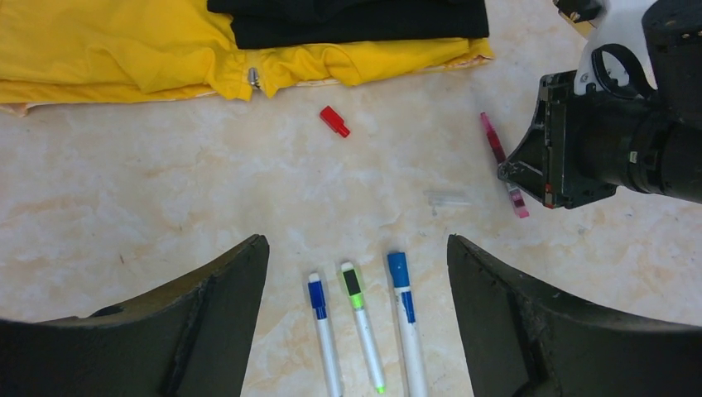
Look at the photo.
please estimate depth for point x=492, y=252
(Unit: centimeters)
34.9 centimeters.
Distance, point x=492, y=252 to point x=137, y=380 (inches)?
13.1 inches.
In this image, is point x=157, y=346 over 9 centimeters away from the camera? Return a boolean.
False
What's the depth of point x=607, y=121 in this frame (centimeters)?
23.1 centimeters.
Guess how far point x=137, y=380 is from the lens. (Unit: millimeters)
63 millimeters.
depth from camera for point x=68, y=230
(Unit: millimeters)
316 millimeters.
